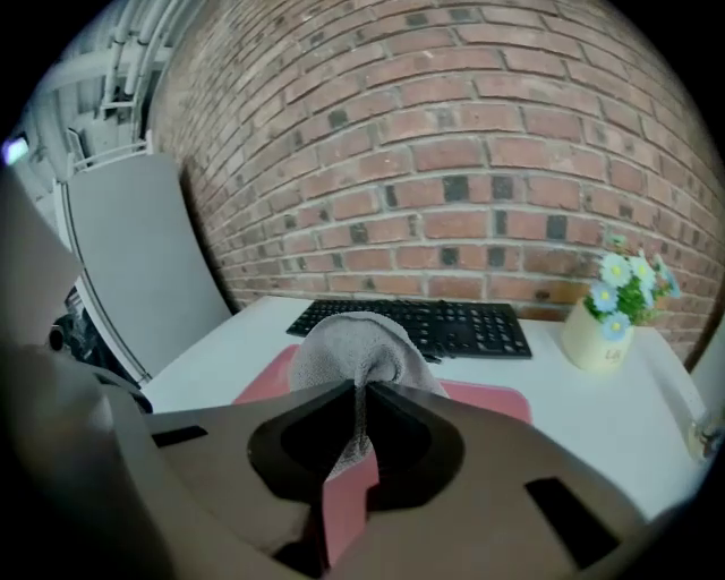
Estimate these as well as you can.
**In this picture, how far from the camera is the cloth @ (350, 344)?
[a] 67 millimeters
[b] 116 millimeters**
b

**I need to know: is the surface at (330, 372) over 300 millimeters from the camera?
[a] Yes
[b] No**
b

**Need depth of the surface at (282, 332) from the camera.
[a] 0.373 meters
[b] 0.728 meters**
a

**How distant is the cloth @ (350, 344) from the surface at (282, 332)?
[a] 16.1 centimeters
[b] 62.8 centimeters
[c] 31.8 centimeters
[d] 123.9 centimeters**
c

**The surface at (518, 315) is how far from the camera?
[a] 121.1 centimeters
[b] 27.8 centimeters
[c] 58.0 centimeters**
b

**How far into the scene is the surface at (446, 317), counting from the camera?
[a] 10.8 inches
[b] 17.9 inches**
a

